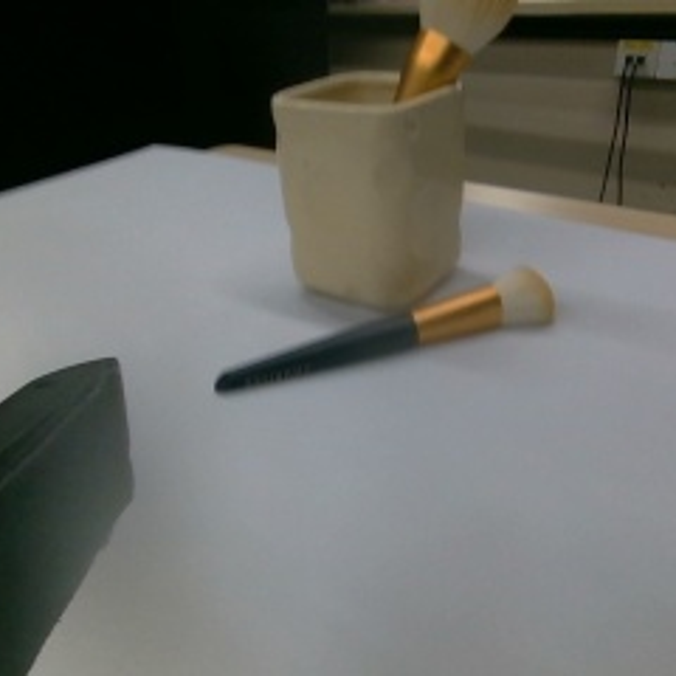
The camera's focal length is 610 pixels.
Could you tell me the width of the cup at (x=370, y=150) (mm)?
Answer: 95 millimeters
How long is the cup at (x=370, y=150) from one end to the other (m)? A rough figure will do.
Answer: 0.13 meters
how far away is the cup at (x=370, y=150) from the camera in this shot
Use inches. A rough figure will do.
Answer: 11 inches
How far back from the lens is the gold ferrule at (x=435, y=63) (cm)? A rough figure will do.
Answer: 30 centimeters
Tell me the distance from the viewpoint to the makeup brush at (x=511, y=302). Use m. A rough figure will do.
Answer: 0.31 meters
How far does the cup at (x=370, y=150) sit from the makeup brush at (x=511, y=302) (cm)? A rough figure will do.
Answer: 10 centimeters
